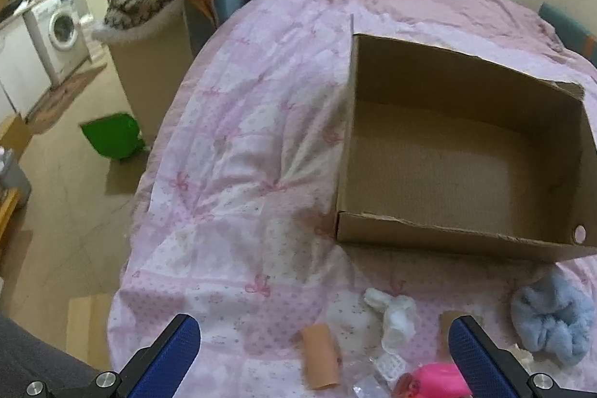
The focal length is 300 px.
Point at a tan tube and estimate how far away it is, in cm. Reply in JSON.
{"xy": [320, 357], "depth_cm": 21.3}
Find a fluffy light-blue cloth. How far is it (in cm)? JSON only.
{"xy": [552, 321], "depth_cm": 20.7}
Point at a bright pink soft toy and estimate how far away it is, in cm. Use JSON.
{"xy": [434, 389], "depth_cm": 18.1}
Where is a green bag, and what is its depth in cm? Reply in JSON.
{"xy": [113, 137], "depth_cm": 87.8}
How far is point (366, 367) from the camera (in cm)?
21.7
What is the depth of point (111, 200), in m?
0.916
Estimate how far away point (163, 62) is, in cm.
63.2
